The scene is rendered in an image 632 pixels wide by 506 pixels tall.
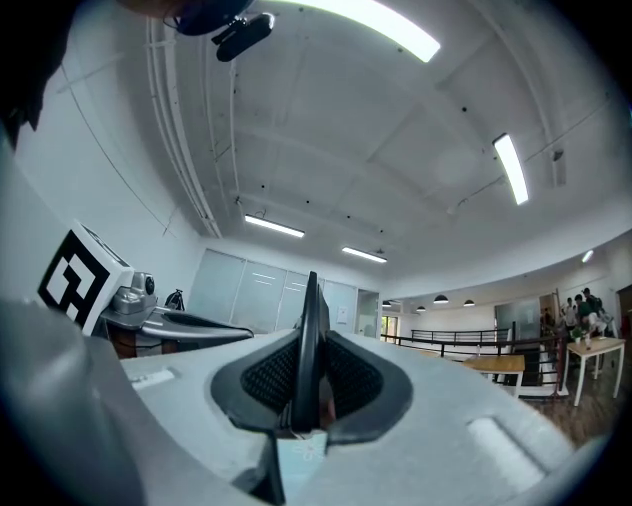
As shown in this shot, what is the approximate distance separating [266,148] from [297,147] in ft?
1.975

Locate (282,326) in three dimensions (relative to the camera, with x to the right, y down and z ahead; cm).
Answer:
(-79.5, 173.9, 330.6)

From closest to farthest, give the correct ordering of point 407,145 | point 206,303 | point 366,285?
point 407,145 → point 206,303 → point 366,285

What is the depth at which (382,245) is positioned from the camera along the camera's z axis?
13.652ft

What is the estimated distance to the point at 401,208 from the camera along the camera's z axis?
9.610ft

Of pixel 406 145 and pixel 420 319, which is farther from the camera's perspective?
pixel 420 319

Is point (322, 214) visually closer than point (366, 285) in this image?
Yes

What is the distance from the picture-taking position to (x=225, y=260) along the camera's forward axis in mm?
3332

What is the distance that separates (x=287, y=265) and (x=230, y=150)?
2.839 meters

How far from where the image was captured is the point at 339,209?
337.1 cm

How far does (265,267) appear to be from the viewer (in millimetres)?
3633

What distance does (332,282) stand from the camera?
4.184 meters

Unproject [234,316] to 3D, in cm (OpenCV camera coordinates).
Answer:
(-184.7, 143.2, 301.8)

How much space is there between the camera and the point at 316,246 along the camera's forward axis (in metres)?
4.316

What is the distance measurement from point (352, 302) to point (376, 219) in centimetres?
243.3

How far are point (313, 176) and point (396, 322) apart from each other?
270.35 inches

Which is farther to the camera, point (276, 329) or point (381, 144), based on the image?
point (276, 329)

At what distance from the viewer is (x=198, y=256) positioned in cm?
310.3

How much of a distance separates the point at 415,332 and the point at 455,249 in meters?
5.363

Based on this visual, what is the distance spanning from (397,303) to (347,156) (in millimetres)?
6159

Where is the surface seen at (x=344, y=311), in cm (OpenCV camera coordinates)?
(80.6, 165.7, 405.0)

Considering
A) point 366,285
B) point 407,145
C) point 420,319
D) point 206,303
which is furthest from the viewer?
point 420,319

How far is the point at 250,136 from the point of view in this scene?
200.4 cm
